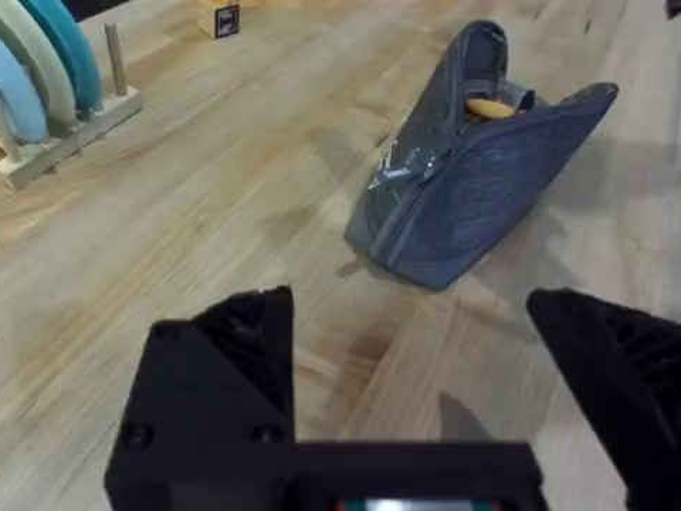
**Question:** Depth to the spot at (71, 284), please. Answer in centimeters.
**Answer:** About 29.0cm.

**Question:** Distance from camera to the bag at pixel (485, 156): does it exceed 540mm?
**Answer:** No

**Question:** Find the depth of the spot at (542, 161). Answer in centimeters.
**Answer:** 35.3cm, roughly.

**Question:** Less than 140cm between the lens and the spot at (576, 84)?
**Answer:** Yes

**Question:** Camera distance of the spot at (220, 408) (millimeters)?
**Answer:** Close to 105mm.

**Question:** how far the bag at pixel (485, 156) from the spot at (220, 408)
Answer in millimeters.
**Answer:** Straight line: 253mm.

